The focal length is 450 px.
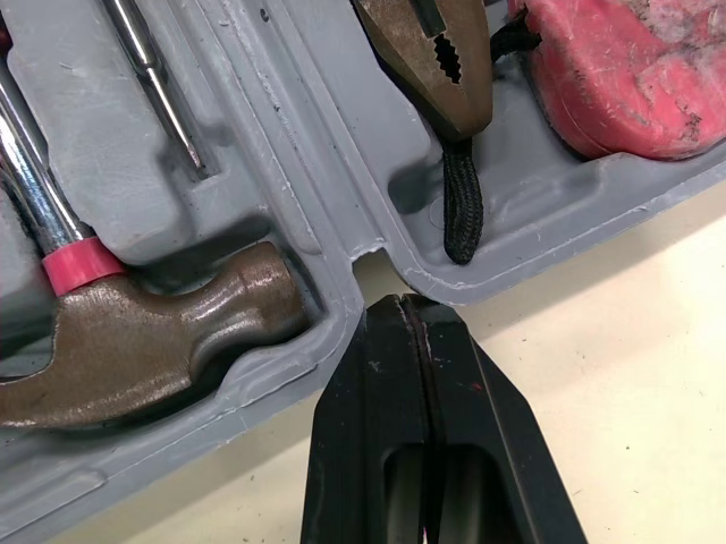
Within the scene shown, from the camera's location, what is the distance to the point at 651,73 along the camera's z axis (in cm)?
10.1

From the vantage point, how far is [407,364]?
0.072 metres

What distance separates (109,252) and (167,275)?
1.2 cm

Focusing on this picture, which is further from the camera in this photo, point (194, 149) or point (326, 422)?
point (194, 149)

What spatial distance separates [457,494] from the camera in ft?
0.199

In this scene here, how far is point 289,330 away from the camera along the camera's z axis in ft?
0.289

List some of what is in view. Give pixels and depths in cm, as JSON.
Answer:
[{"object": "hammer", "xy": [148, 339], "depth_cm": 8.6}, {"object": "red tape measure", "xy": [635, 67], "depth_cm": 10.1}]

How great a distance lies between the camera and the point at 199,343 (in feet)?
0.281

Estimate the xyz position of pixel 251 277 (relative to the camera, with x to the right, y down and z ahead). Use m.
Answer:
(-0.021, 0.001, 0.087)

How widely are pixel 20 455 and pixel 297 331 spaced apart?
0.189 ft

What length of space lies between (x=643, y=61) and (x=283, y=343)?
103 millimetres

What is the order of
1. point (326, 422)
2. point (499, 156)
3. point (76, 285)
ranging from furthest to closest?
point (499, 156) > point (76, 285) > point (326, 422)

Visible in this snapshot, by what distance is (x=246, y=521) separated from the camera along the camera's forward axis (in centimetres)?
10.4

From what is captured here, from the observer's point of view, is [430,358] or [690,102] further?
[690,102]

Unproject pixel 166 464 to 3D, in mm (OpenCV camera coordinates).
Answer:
(-36, 36, 83)

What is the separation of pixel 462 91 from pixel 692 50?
0.056m

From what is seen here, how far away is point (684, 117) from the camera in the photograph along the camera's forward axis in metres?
0.100

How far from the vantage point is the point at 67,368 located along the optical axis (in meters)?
0.083
